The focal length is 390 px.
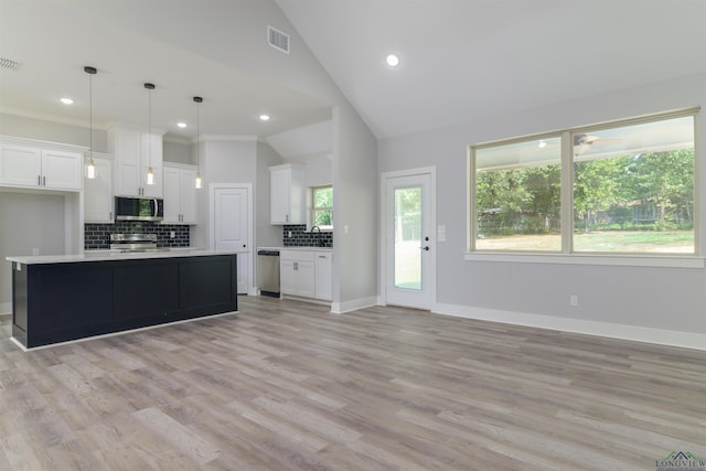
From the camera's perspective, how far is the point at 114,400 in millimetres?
2760

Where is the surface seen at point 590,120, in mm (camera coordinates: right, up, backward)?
(2717, 1311, -4473)

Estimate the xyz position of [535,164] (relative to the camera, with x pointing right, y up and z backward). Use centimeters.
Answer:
(234, 91, -502)

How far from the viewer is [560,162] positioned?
4.80 m

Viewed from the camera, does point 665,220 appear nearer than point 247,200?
Yes

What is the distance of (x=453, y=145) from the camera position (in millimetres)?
5586

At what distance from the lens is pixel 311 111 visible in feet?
20.0

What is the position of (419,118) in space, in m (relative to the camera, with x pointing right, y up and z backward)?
(0.97, 1.71, -5.71)

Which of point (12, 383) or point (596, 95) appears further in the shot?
point (596, 95)

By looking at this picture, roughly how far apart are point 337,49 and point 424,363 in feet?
13.3

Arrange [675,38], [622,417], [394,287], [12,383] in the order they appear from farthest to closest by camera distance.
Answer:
[394,287]
[675,38]
[12,383]
[622,417]

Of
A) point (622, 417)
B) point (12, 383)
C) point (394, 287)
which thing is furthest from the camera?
point (394, 287)

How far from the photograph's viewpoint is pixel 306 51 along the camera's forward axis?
5.25 meters

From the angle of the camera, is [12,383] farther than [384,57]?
No

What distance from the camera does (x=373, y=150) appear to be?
641 cm

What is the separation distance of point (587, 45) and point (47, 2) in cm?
495

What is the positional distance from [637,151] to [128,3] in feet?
17.6

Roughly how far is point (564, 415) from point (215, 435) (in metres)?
2.17

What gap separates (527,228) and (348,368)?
313 cm

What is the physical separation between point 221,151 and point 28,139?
2888 mm

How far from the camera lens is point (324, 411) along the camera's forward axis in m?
2.57

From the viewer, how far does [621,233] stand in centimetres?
440

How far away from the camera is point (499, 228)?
17.5 ft
